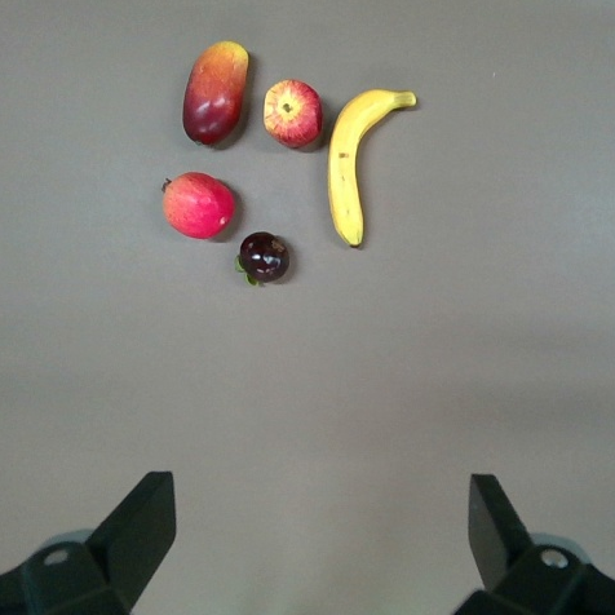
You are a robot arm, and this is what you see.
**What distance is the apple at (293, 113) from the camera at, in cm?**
55.7 centimeters

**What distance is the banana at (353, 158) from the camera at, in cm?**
58.8 centimeters

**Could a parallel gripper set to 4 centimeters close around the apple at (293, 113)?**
No

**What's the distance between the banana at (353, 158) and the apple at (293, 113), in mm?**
84 millimeters

